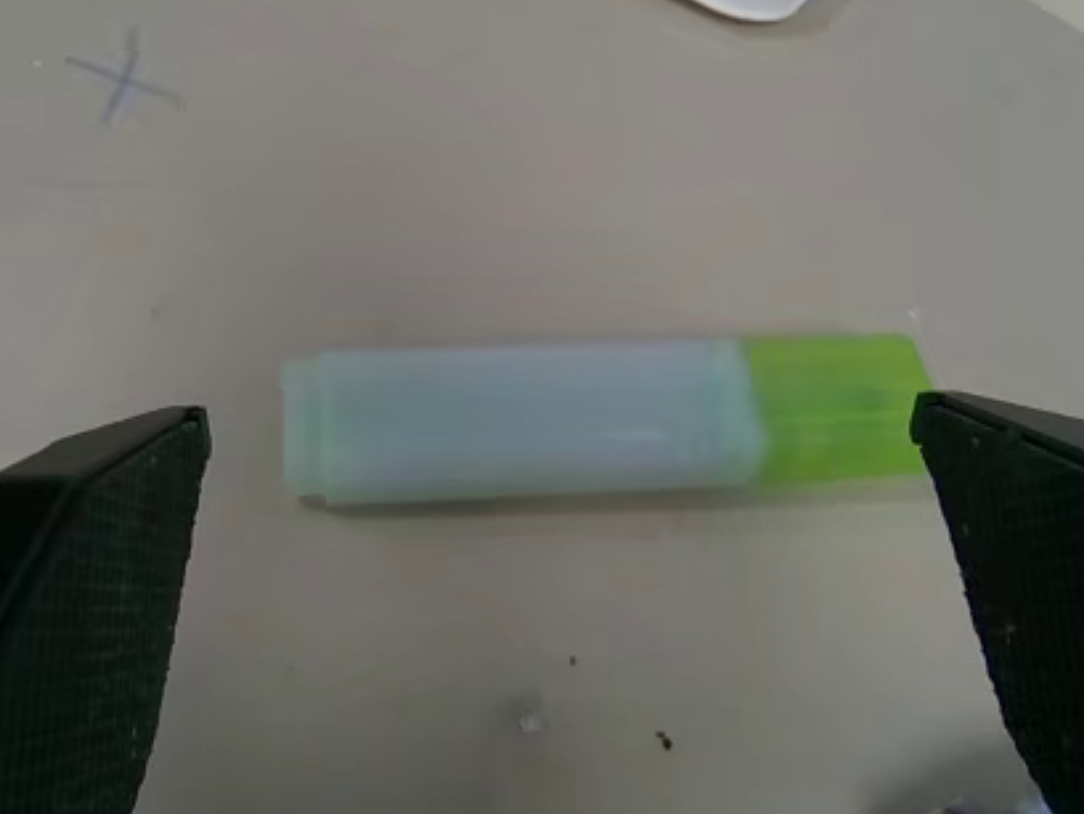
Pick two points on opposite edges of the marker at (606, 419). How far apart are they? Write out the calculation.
Real span ≈ 2.6 cm
Edge pixels: (603, 343), (609, 494)
Apparent span = √((609 − 603)² + (494 − 343)²) = 151 px
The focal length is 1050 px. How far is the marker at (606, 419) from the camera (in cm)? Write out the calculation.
Distance = focal length × real span ÷ apparent span = 1050 × 2.6 ÷ 151 = 18.1 cm
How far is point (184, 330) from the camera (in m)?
0.187
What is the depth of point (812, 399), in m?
0.172
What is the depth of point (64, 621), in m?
0.069
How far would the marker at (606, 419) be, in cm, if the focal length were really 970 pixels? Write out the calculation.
Distance = focal length × real span ÷ apparent span = 970 × 2.6 ÷ 151 = 16.7 cm
